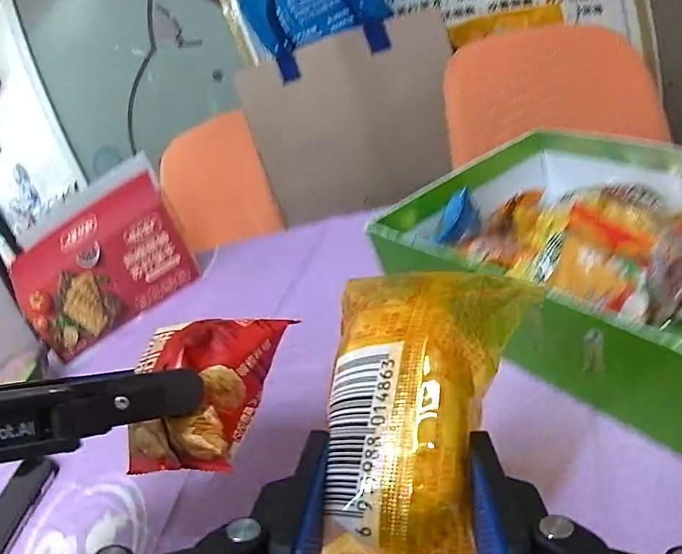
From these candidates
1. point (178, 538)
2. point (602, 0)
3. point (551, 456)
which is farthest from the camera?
point (602, 0)

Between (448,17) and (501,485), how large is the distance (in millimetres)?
1026

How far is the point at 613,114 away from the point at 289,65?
573 mm

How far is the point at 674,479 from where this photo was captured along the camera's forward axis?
0.480 feet

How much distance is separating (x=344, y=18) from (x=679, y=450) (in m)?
0.91

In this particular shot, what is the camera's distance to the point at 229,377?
0.617 ft

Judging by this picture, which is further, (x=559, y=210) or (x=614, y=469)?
(x=559, y=210)

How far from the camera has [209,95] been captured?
3.853ft

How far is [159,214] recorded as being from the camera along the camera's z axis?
1.636 ft

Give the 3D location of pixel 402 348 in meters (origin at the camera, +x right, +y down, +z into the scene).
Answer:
(0.017, 0.019, 0.120)

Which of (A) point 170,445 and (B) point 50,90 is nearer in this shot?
(A) point 170,445

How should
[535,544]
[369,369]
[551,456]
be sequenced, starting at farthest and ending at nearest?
[551,456], [369,369], [535,544]

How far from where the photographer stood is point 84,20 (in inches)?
43.52

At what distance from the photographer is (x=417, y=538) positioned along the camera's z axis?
0.310ft

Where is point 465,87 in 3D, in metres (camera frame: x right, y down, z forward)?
(0.186, -0.305, 0.647)

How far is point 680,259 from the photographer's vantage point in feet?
0.56

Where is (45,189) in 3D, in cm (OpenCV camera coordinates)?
(-125.5, -40.4, 157.6)

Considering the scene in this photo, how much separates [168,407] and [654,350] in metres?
0.19

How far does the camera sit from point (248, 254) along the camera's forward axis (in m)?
0.55

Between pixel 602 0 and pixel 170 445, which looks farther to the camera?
pixel 602 0

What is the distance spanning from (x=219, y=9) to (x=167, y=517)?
1185 mm

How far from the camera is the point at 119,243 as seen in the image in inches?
19.32
